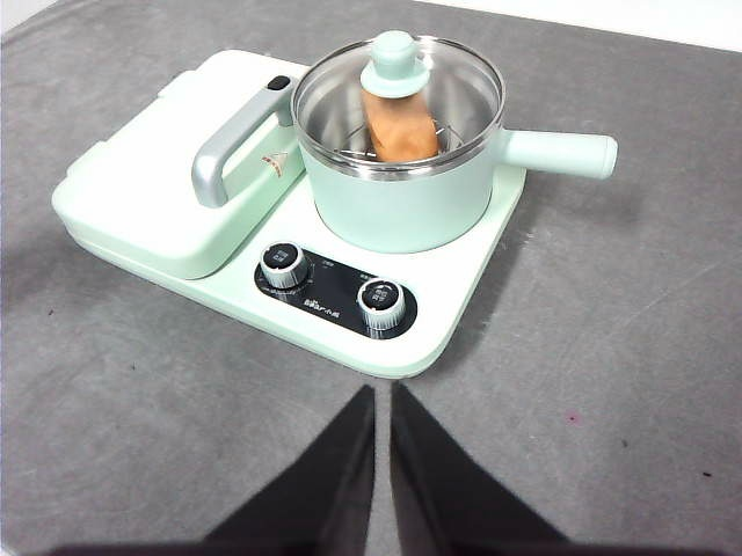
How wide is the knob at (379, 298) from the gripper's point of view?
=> ~3.2 cm
